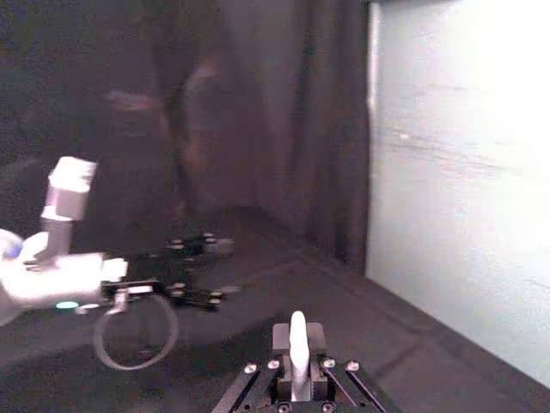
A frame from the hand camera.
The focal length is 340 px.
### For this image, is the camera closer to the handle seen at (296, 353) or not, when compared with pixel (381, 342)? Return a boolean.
True

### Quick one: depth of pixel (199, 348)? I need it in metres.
0.440 m.

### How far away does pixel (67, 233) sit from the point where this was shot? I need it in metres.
0.324 m.

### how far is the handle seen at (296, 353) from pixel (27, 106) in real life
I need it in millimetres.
769 mm.

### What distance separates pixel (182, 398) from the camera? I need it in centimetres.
37.1 cm.

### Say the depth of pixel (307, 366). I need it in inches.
5.3 in.

